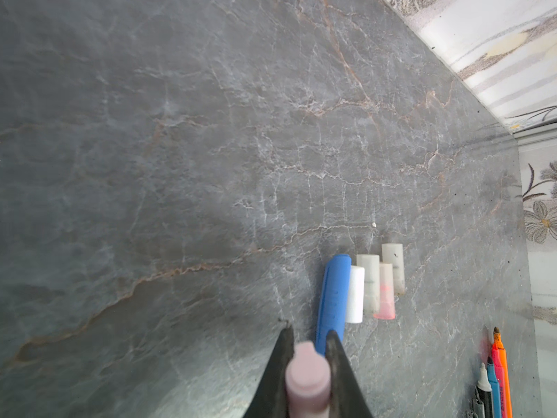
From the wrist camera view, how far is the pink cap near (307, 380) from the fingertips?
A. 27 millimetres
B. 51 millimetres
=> A
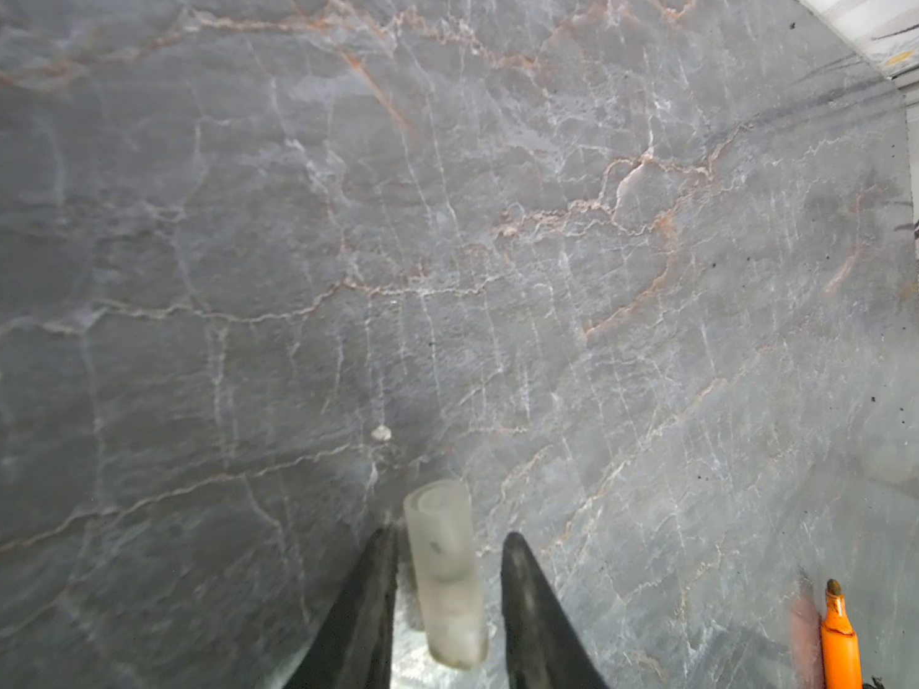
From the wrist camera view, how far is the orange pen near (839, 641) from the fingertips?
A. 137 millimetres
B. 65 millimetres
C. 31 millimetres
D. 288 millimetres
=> D
